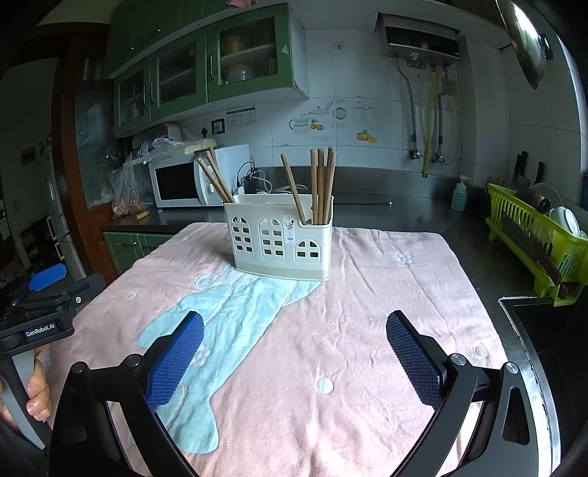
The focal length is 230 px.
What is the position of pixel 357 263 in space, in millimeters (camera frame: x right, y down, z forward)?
(133, 28, 455)

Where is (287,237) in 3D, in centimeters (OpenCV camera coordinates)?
(-0.9, -2.0, 38.4)

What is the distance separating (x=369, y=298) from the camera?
35.6cm

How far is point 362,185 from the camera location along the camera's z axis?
1054 mm

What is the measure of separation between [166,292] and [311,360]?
0.999ft

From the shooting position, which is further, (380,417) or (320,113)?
(320,113)

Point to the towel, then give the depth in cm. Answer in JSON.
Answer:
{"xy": [368, 294], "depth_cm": 36.6}

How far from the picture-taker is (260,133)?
1.066m

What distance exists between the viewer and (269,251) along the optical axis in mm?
407

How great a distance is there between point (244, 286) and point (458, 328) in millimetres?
378

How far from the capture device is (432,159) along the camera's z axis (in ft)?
2.936

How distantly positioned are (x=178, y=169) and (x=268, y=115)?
1.713ft

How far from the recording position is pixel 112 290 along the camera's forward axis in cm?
39.1

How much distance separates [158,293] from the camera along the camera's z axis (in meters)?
0.387

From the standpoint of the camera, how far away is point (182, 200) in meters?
0.948

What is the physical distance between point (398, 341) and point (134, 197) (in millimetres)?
1348

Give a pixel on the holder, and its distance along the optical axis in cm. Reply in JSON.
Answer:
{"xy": [279, 239], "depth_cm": 38.8}

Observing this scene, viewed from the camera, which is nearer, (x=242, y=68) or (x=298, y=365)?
(x=298, y=365)

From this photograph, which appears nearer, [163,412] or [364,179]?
[163,412]
